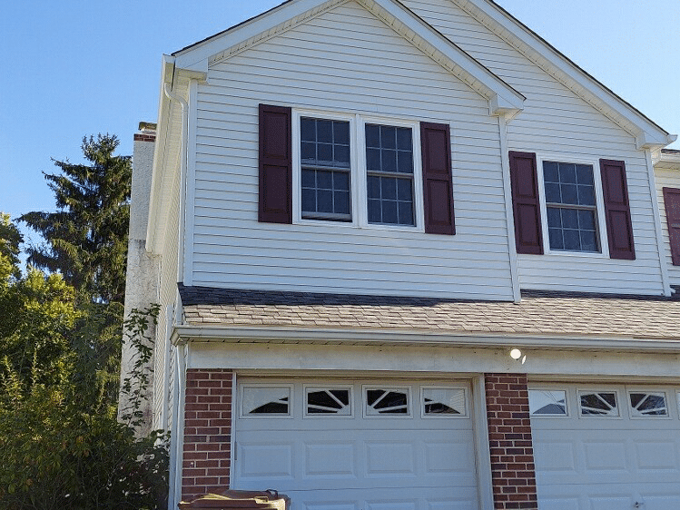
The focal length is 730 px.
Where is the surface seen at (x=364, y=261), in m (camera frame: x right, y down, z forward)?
(0.29, 0.08, 8.73)

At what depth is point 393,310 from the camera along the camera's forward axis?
26.2ft

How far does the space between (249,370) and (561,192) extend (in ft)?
18.7

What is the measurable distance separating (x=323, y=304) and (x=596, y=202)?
4.88m

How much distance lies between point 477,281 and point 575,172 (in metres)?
2.92

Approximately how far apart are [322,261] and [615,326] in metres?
3.47

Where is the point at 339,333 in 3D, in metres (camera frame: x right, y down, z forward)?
(-0.01, 0.77, 7.09)

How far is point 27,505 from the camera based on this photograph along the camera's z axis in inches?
267

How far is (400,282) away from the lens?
28.8 feet

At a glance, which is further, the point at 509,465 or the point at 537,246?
the point at 537,246

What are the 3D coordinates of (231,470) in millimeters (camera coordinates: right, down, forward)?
(-1050, 2078, 7017)

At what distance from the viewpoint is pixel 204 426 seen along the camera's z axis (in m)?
6.93

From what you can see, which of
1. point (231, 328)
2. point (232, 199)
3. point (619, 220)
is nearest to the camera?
point (231, 328)

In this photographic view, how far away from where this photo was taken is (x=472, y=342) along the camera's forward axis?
7.54 meters

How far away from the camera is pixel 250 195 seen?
8.59 m

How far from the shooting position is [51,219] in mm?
27957

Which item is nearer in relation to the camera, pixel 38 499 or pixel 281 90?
pixel 38 499

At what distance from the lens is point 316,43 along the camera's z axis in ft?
31.3

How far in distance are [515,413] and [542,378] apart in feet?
2.23

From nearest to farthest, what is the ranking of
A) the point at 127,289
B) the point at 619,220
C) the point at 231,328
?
the point at 231,328 < the point at 619,220 < the point at 127,289

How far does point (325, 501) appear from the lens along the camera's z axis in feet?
24.0

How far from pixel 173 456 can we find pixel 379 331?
7.72ft
